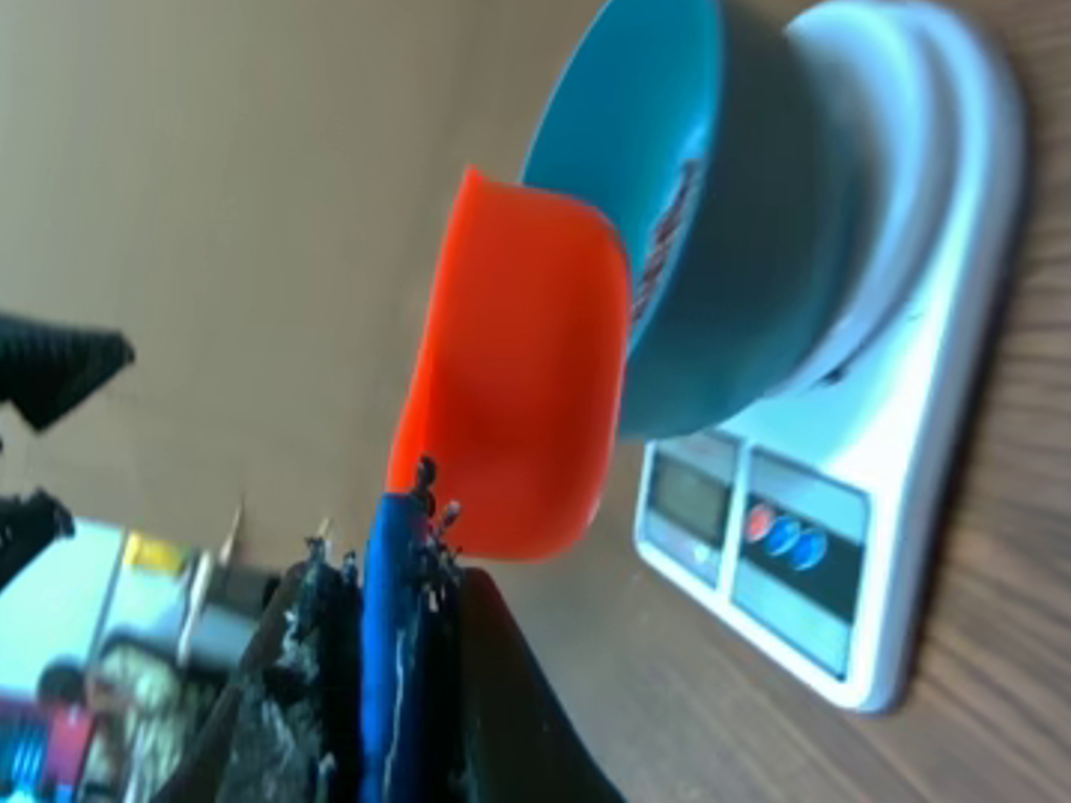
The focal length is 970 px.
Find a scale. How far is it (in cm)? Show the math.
Position in the image: (792, 500)
Endpoints: (756, 645), (914, 2)
Size in the image = sqrt((914 - 756)^2 + (645 - 2)^2) = 662 px
Real size ≈ 21.3 cm
Distance = focal length * real size / size in the image = 970 * 21.3 / 662 = 31.2 cm
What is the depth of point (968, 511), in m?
0.269
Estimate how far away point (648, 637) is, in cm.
40.8
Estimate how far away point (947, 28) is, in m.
0.297
